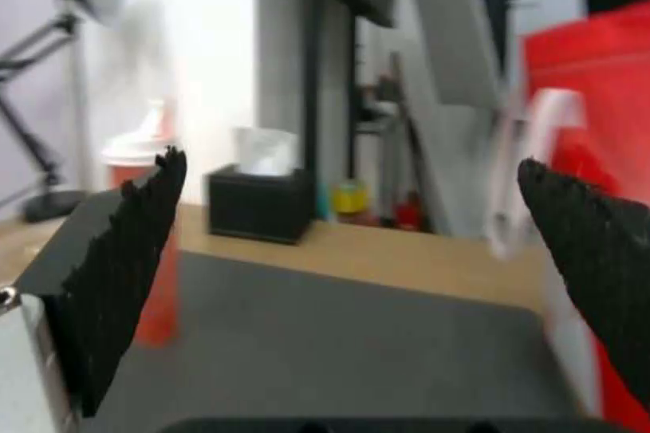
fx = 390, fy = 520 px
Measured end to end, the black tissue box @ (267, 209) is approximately 22 cm.
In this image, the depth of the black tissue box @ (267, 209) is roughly 78 cm.
